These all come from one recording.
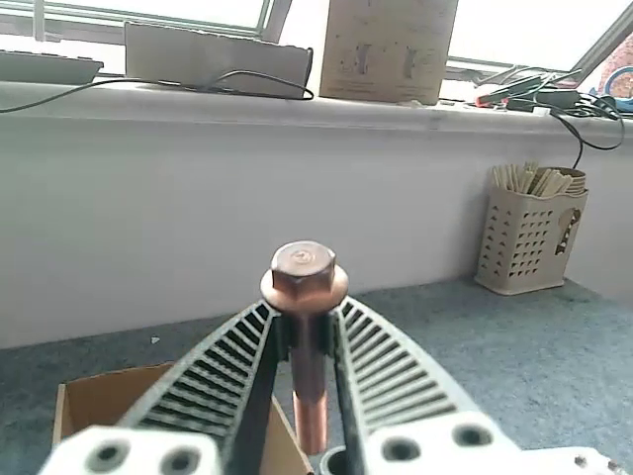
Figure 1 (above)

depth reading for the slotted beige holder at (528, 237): 64.4cm
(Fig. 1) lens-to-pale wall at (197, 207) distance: 49.9cm
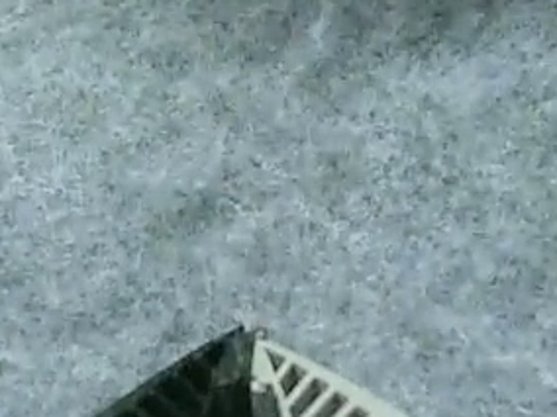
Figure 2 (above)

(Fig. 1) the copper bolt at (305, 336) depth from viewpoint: 12.1cm
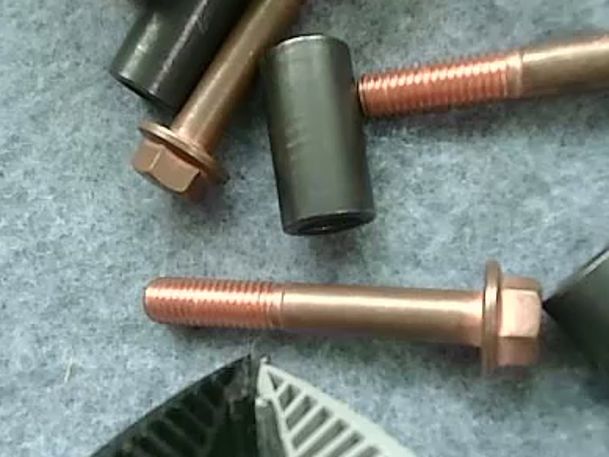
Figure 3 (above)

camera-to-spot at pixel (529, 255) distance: 13.6cm
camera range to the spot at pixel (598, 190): 13.6cm
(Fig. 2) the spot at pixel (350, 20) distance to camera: 15.4cm
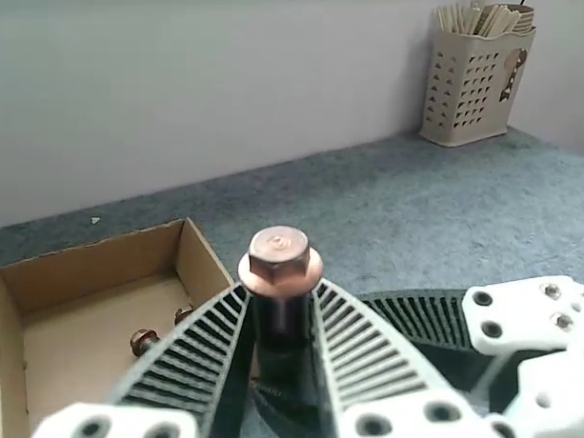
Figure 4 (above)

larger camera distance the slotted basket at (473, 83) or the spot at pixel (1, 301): the slotted basket at (473, 83)
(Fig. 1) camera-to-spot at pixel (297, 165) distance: 53.2cm
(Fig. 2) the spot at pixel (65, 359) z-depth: 15.0cm
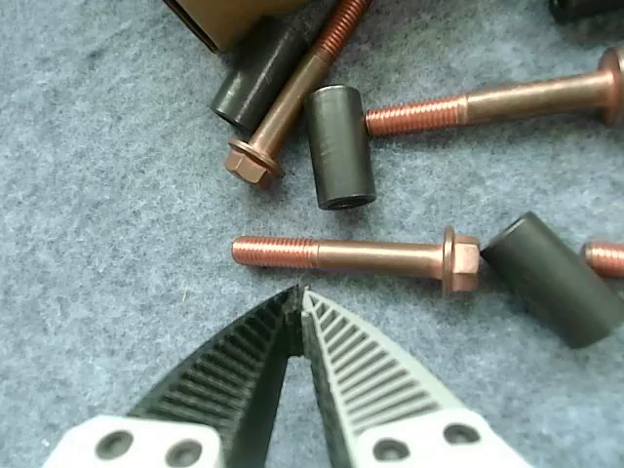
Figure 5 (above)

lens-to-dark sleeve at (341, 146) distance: 13.0cm
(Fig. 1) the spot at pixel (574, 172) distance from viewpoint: 66.3cm
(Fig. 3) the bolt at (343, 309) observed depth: 13.2cm
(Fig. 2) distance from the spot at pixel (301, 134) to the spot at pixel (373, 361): 4.0cm
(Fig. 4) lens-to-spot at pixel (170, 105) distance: 47.7cm
